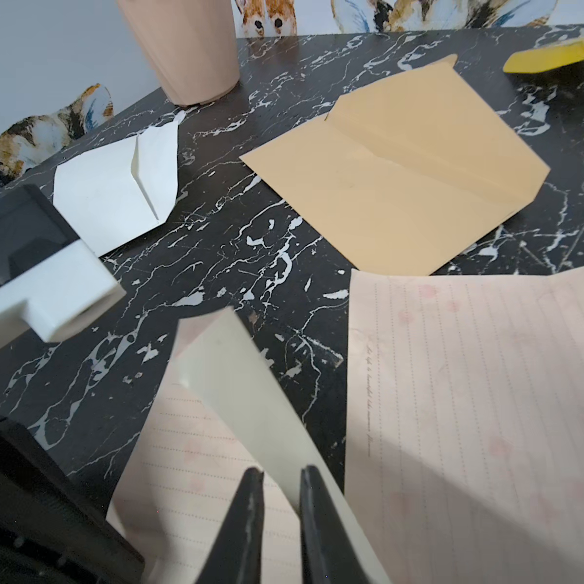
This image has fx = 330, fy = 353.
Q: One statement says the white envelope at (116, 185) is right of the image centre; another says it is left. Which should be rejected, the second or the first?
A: the first
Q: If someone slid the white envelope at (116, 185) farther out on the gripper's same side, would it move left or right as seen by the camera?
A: left
